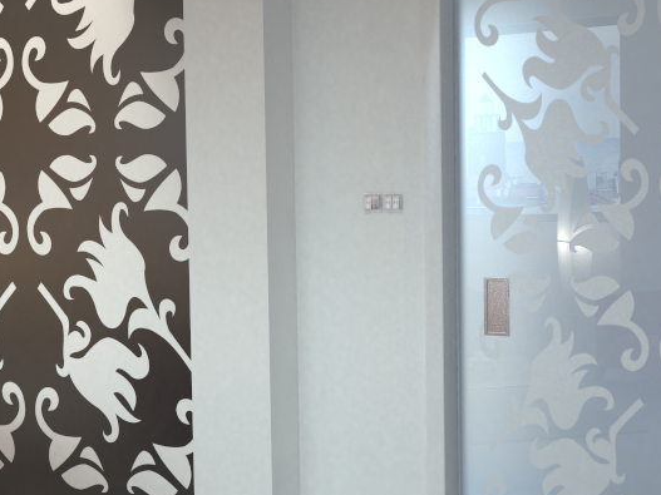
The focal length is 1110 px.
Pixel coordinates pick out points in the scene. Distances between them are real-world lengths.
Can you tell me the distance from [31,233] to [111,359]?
76cm

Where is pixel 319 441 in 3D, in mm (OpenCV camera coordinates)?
(-46, 797, 4564)

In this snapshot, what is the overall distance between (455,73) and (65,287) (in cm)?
219

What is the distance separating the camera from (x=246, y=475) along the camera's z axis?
4.52 m

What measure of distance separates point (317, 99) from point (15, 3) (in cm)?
180

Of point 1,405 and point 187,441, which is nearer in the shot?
point 187,441

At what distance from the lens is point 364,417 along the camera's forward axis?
4.44 metres

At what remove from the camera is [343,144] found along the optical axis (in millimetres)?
4419

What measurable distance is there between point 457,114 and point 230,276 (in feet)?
3.67

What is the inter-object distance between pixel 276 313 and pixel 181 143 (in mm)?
932

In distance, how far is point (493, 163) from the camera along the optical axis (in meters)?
4.17

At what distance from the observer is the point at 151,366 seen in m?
5.03

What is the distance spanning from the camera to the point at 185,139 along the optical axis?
485 cm

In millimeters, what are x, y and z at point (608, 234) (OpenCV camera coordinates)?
(995, -45, 3950)

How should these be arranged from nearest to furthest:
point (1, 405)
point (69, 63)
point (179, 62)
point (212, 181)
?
point (212, 181), point (179, 62), point (69, 63), point (1, 405)

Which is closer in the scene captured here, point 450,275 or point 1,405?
point 450,275

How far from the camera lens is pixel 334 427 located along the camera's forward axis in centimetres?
452

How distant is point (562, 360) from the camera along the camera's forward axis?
4071 mm

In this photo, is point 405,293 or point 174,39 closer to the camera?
point 405,293

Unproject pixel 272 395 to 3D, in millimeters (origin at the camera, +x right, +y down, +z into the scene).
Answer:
(-230, 591, 4447)

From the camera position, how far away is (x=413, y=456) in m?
4.33

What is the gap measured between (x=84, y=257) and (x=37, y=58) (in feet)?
3.22

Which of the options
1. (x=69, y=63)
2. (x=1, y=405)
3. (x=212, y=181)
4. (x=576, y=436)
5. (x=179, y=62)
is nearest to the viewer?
(x=576, y=436)
